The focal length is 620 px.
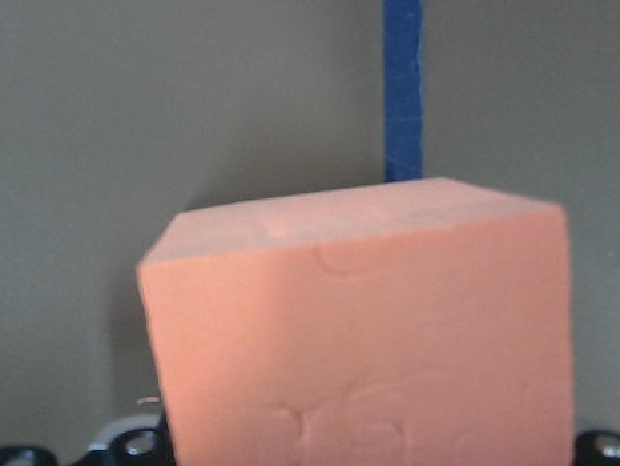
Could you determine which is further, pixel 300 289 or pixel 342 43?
pixel 342 43

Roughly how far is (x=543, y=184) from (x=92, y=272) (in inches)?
4.52

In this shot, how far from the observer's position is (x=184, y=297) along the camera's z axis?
0.289 ft

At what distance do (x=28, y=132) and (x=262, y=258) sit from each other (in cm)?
7.9

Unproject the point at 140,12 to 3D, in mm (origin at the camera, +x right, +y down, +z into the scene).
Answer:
(-38, -49, 138)

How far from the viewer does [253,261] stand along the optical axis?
0.088 meters

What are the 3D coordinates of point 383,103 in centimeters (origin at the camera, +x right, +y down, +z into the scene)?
(1.8, -3.2, 15.2)

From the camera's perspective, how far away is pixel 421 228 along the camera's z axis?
9.2 centimetres

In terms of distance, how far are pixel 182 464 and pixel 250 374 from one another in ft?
0.055

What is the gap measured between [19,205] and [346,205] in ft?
0.245

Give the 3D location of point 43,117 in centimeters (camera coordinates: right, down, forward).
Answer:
(-6.0, -2.6, 13.7)

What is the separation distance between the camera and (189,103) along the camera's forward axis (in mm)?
143

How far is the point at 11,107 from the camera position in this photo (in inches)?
5.34

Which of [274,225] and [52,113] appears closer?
[274,225]

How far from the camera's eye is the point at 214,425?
91 millimetres

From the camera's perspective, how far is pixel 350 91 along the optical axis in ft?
0.491

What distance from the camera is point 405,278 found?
9.2 cm

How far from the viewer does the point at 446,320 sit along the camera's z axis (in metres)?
0.094

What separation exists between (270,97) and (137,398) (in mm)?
79

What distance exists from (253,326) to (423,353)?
0.026 metres
